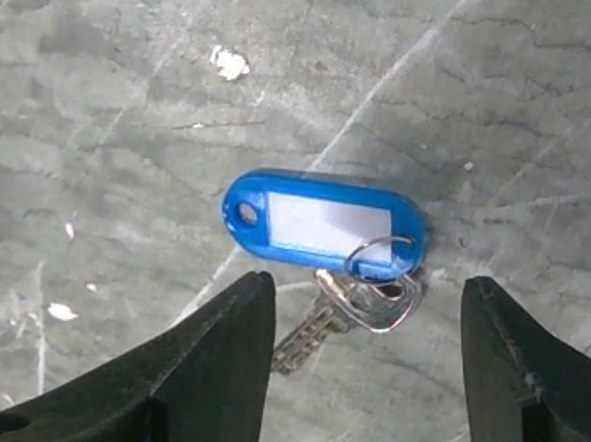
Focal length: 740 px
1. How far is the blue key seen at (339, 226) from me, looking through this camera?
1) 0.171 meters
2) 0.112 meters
1) 0.171 meters
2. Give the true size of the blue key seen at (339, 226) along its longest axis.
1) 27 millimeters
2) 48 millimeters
2) 48 millimeters
